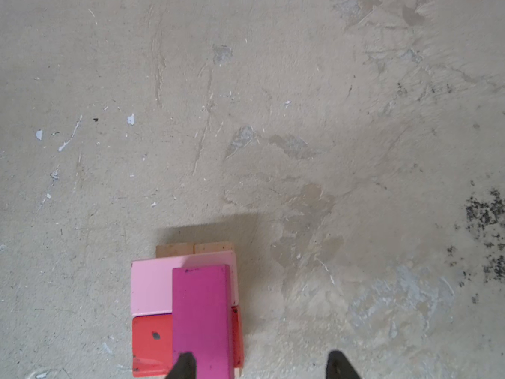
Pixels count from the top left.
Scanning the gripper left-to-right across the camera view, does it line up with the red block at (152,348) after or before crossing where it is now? Before.
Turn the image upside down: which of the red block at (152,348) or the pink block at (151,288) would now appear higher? The red block.
